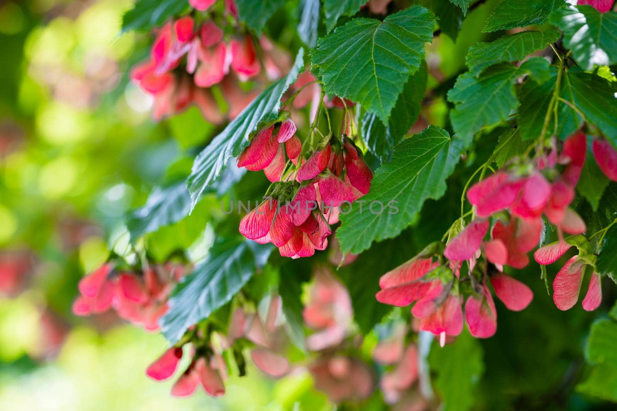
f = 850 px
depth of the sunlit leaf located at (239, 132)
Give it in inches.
14.3 inches

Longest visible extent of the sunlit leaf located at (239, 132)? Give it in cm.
7.8 centimetres

